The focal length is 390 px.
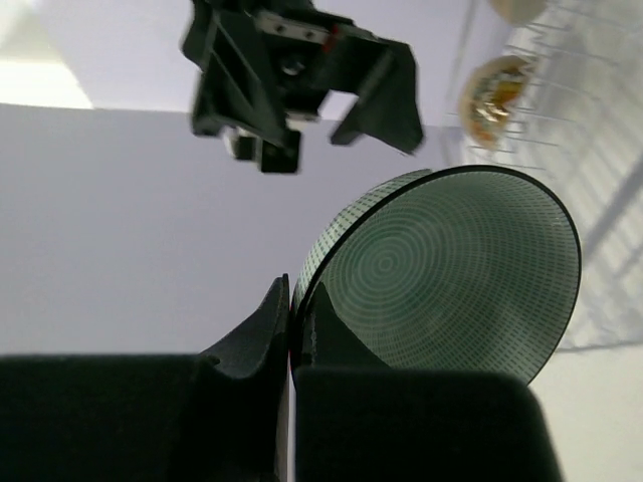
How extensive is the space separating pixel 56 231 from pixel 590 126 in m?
0.866

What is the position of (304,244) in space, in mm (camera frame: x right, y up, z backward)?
(-29, -2, -752)

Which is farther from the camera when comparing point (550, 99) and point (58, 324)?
point (58, 324)

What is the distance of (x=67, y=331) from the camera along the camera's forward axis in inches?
26.60

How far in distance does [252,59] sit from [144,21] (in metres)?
0.609

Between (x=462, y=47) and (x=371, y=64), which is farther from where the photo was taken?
(x=462, y=47)

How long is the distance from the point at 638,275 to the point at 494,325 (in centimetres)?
24.7

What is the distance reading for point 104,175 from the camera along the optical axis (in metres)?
0.800

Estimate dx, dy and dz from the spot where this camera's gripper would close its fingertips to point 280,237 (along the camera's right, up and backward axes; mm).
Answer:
(-69, 29, -604)

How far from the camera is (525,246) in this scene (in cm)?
15.6

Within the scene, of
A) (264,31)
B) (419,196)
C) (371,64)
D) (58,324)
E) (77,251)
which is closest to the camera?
(419,196)

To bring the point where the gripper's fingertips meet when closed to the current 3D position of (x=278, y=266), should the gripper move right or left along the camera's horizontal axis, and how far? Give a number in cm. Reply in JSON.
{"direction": "left", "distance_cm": 7.0}

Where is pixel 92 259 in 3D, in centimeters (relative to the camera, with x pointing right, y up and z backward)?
(-42.3, -3.0, -72.7)

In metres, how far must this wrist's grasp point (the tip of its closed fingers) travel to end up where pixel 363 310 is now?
0.035

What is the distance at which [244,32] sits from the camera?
0.210m

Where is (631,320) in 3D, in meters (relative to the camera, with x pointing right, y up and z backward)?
(0.264, -0.066, -0.330)

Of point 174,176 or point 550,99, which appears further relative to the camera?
point 174,176

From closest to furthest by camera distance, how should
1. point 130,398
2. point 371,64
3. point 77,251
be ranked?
point 130,398 → point 371,64 → point 77,251

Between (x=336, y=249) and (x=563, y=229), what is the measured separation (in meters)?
0.088

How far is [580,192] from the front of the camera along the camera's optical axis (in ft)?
1.359

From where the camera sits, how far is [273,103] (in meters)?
0.201

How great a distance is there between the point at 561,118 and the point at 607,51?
8.5 centimetres

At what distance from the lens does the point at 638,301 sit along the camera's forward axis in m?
0.324

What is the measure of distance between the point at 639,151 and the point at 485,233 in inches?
11.02

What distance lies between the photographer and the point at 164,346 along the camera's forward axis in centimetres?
66.1

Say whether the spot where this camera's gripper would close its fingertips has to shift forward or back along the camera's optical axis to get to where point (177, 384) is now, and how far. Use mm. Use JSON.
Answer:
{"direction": "back", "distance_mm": 116}

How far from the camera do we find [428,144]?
85.8 cm
